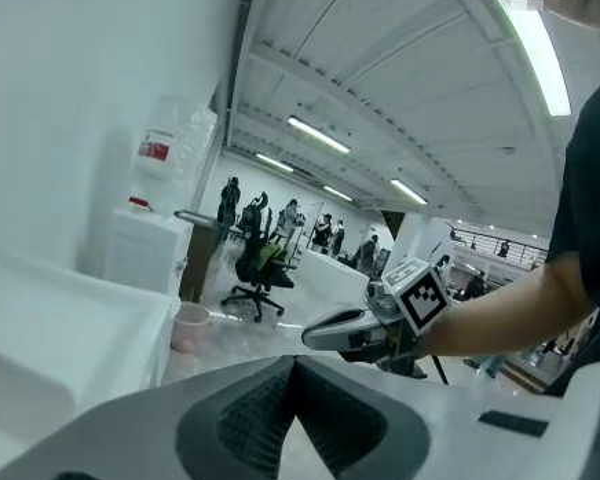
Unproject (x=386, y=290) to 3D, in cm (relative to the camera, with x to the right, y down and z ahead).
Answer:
(11.8, 6.8, 26.7)

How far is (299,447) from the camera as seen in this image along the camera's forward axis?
0.761 m

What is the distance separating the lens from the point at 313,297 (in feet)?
11.072

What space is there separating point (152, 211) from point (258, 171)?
479.8 cm

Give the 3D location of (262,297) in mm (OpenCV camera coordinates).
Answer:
(-426, 650, 2255)

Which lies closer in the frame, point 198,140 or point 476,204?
point 198,140

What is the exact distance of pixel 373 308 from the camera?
10.50 inches

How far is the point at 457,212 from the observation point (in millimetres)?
4324

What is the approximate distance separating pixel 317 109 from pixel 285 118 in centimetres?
91.9

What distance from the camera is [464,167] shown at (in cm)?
297.2

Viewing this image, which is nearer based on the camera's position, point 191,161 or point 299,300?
point 191,161

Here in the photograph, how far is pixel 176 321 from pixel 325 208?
4.552 m

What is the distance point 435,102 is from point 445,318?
285.5cm

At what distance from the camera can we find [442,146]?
2.778 m

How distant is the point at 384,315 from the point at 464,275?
6.221m

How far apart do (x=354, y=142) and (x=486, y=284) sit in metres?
4.587

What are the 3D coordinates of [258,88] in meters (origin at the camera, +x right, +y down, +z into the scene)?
(-0.679, -2.536, 3.053)

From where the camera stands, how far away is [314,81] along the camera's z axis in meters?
2.328

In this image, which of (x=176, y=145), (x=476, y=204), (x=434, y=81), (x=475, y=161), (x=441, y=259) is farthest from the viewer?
(x=441, y=259)

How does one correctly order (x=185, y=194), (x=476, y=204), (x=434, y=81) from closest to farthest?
(x=185, y=194) → (x=434, y=81) → (x=476, y=204)

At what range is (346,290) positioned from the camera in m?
3.634

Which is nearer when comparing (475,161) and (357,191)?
(475,161)

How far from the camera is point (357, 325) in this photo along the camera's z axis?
9.70 inches
